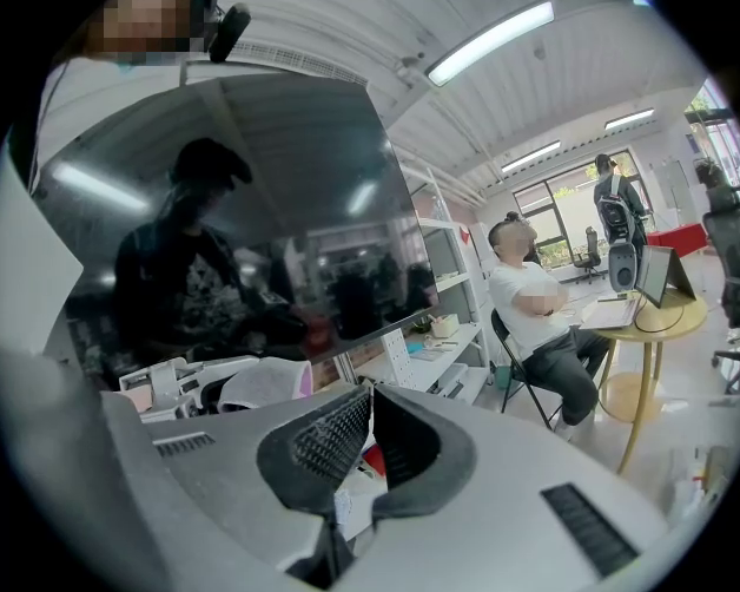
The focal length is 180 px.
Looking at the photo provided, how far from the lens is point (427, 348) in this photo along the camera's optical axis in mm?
1208

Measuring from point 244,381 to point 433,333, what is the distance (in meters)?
1.543

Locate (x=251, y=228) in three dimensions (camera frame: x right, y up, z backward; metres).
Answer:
(-0.179, 0.103, -0.231)

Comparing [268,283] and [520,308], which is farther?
[520,308]

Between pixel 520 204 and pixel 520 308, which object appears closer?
pixel 520 308

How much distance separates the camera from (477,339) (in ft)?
4.821

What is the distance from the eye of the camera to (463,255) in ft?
4.636

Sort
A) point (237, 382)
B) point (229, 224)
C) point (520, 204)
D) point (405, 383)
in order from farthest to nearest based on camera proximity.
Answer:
point (520, 204)
point (405, 383)
point (229, 224)
point (237, 382)

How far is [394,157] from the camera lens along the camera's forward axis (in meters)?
0.378

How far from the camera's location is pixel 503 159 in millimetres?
2623

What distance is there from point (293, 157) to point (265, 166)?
2.21 inches

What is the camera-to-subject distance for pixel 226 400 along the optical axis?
127 mm

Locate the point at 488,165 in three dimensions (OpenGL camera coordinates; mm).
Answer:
(2505, 2790, -2863)

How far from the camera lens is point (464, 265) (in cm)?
139.7

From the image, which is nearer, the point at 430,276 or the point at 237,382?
the point at 237,382

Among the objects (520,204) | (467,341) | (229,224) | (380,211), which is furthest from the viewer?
(520,204)

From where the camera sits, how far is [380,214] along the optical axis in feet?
1.107

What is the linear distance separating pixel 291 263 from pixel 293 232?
50 millimetres

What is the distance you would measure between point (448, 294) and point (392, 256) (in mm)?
1501

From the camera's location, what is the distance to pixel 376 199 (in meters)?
0.337

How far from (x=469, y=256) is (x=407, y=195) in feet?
5.106

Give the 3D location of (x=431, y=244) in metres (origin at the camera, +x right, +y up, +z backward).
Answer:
(0.598, 0.499, -1.632)

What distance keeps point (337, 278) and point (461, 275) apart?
4.227ft
